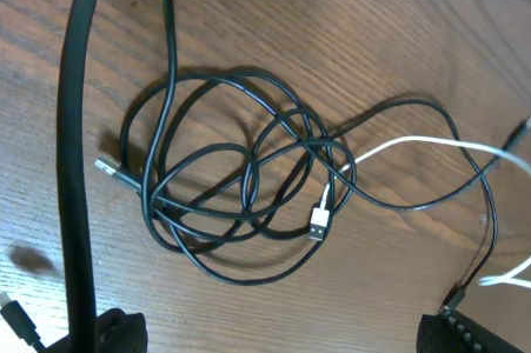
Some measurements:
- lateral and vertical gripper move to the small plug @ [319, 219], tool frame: Right: 3cm, down: 9cm
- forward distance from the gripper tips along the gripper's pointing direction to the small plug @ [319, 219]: 22cm
